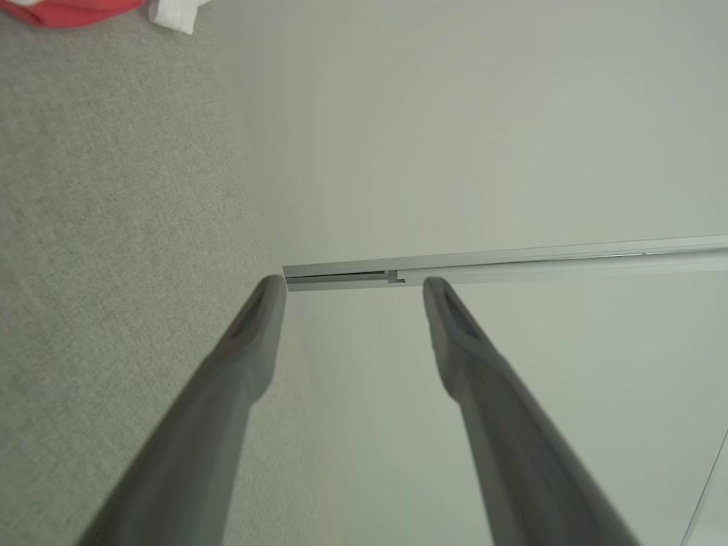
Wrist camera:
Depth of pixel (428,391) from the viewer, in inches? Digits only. 36.1
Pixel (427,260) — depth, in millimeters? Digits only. 753
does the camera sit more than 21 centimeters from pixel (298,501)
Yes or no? Yes
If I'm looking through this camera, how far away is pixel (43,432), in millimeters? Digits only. 140
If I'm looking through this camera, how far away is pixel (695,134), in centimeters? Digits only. 60.7
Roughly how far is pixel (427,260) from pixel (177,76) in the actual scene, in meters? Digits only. 0.584
